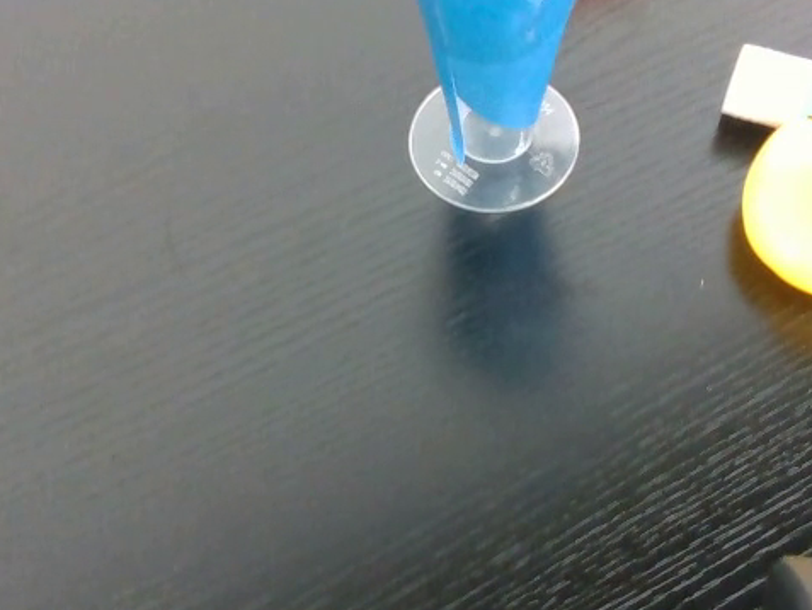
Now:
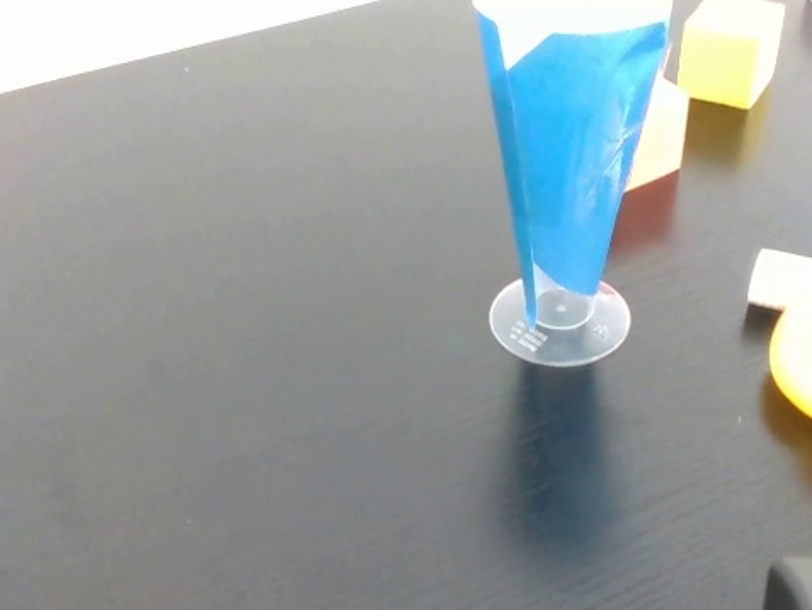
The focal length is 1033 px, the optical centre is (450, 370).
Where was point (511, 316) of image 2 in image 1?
[434, 141]
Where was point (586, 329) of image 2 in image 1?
[525, 160]
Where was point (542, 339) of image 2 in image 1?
[472, 177]
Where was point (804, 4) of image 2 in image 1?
out of view
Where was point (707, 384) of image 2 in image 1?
[668, 232]
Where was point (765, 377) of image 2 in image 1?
[735, 224]
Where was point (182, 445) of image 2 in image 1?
[50, 340]
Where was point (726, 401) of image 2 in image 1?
[688, 256]
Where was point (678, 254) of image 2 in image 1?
[640, 36]
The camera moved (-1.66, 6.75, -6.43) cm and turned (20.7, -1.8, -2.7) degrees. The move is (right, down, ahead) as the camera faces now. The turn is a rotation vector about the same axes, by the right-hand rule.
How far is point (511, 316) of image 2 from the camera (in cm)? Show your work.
Match in image 1: (434, 141)
Lens distortion: small
Without the rotation = (434, 141) rotated by (-20.7, 1.8, 2.7) degrees = (469, 519)
Shift in y = 519 - 316 = 203 px
Pixels from centre = 519 - 370 = 149 px
Depth = (focal length * move down - pixels from centre * move ahead) / shift = (1033 * 6.75 - 149 * (-6.43)) / 203 = (6972.75 - (-958.07)) / 203 = 7930.82 / 203 = 39.1 cm
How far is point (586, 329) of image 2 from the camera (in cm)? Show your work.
Match in image 1: (525, 160)
Lens distortion: small
Without the rotation = (525, 160) rotated by (-20.7, 1.8, 2.7) degrees = (558, 542)
Shift in y = 542 - 329 = 213 px
Pixels from centre = 542 - 370 = 172 px
Depth = (focal length * move down - pixels from centre * move ahead) / shift = (1033 * 6.75 - 172 * (-6.43)) / 213 = (6972.75 - (-1105.96)) / 213 = 8078.71 / 213 = 37.9 cm
